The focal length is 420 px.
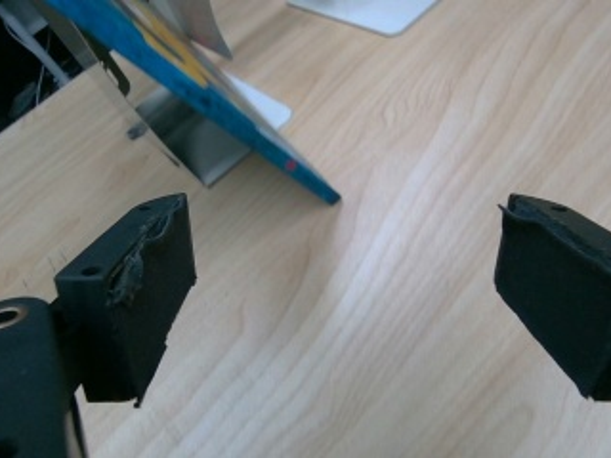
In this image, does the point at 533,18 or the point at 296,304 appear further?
the point at 533,18

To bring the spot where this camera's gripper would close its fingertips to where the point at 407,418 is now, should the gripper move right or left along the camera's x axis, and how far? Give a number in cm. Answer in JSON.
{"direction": "right", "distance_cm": 3.0}

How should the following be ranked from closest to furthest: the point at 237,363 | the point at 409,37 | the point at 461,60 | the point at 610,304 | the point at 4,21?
the point at 610,304
the point at 237,363
the point at 461,60
the point at 409,37
the point at 4,21

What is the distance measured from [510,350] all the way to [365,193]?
112mm

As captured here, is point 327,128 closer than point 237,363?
No

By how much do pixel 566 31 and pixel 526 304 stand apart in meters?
0.261

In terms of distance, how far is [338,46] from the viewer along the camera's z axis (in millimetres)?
329

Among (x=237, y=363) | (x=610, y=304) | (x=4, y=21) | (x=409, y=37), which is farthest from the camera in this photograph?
(x=4, y=21)

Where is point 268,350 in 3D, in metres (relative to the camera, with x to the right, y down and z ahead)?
(-0.018, 0.060, 0.205)

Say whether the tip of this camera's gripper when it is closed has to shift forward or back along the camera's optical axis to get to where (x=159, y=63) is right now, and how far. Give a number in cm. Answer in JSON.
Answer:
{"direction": "forward", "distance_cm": 3.0}

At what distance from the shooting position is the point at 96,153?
1.120 feet

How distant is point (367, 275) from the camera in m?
0.212

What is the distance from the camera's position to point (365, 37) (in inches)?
12.80

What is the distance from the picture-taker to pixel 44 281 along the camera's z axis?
27.7 centimetres

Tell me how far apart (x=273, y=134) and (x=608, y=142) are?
0.181 metres

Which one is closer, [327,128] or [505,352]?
[505,352]

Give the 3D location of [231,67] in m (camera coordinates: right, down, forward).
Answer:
(-0.063, -0.138, 0.356)

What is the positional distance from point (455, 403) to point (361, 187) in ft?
0.412

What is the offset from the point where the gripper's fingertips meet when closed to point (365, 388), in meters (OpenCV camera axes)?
(0.014, 0.069, 0.072)

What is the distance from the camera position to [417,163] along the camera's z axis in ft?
0.795

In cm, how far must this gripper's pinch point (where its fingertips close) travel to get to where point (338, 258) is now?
11.2

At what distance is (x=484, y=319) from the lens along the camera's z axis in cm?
18.4

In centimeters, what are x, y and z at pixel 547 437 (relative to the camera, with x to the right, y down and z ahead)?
(9.2, 8.0, 15.4)

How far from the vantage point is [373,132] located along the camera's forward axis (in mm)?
266

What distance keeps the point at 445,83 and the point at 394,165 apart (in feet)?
0.248

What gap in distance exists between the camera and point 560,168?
0.699 ft

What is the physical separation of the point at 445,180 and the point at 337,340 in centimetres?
10.7
